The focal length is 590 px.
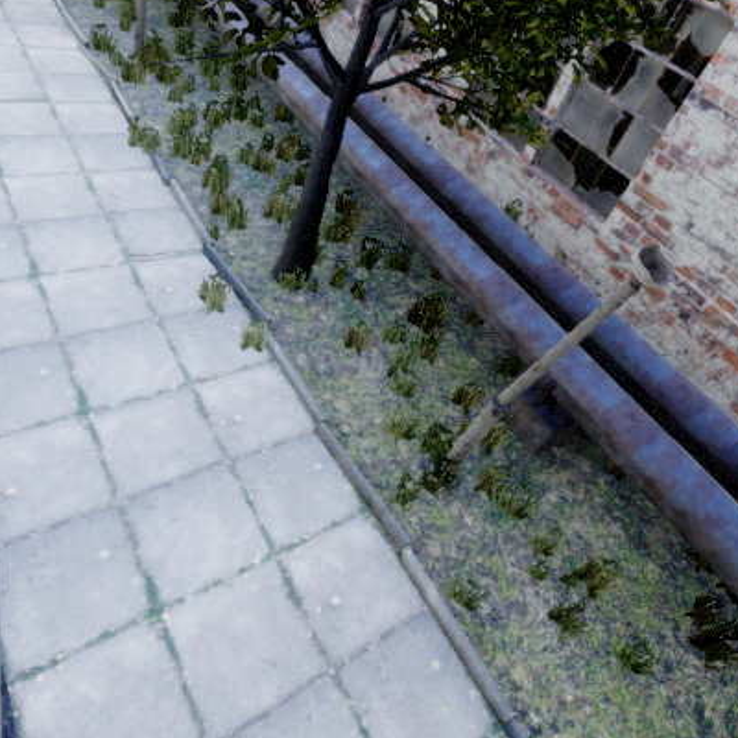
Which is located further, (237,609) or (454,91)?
(454,91)

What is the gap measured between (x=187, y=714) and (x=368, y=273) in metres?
5.53

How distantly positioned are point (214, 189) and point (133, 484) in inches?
190

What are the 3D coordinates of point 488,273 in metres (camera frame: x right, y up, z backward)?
(1.42, 1.15, -6.90)

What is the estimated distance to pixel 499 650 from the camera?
5.39 meters

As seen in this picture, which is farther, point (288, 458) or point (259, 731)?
point (288, 458)

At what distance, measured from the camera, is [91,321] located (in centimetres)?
642

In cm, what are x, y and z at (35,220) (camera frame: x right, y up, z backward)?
(-410, 186, -718)

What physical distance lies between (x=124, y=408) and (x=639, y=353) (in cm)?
555

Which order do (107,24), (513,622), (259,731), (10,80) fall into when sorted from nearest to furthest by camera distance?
(259,731) < (513,622) < (10,80) < (107,24)

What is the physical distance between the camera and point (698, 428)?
20.7 ft

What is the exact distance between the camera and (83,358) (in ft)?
20.0

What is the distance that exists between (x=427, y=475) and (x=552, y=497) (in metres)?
1.56

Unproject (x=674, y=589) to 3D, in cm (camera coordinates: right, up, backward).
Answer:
(313, -221, -631)

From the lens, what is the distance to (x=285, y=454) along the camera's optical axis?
19.8 feet

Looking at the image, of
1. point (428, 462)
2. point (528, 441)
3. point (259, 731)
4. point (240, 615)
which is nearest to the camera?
point (259, 731)

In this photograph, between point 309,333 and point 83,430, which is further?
point 309,333

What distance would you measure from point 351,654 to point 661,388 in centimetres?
422

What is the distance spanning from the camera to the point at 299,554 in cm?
544

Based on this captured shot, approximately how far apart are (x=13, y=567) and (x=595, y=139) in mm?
10154

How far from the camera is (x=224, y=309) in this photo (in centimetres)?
709

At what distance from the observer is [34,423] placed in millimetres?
5509

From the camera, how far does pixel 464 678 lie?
5164 millimetres
